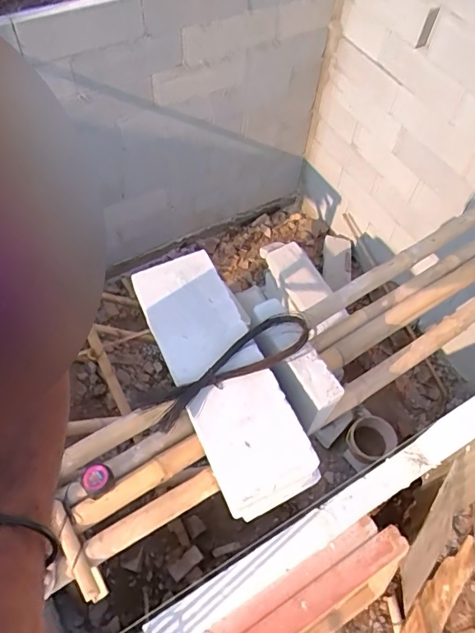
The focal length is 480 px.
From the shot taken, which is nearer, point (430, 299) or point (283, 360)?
point (283, 360)

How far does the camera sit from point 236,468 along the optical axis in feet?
3.355

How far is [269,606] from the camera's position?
1.944 meters

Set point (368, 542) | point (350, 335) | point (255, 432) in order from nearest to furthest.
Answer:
point (255, 432) → point (350, 335) → point (368, 542)

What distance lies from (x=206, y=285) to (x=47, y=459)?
0.939 metres

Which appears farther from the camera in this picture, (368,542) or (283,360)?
(368,542)

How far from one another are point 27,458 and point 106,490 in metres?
0.962

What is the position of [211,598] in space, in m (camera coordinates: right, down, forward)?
(-0.060, 0.652, 1.118)

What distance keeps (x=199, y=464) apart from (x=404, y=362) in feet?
2.165

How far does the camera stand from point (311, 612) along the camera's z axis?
1.903m

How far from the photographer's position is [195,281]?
1.234m

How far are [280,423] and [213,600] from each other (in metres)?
0.453

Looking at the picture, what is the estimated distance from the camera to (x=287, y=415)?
1.067 metres

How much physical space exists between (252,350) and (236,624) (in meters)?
1.392

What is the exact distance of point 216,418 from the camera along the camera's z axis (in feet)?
3.473

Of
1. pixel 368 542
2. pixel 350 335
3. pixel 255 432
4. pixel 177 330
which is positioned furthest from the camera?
pixel 368 542

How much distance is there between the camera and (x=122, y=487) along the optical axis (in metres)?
1.187

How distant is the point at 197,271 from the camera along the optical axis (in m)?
1.253

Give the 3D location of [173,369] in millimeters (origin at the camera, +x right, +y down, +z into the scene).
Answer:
(-149, 124, 1127)

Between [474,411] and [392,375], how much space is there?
23.9 centimetres

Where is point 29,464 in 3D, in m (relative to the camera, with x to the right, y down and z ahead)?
(-0.127, 0.090, 0.293)

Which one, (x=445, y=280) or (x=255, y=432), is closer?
(x=255, y=432)

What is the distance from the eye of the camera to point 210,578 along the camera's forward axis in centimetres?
115.5
